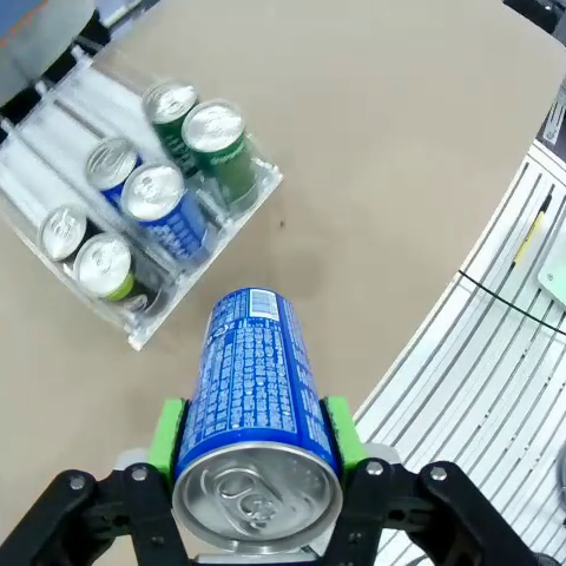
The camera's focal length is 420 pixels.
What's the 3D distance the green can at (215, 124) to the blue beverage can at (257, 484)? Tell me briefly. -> The distance is about 305 millimeters.
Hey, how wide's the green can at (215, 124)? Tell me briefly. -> Looks like 48 millimeters.
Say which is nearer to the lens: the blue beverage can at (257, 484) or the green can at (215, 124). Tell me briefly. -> That's the blue beverage can.
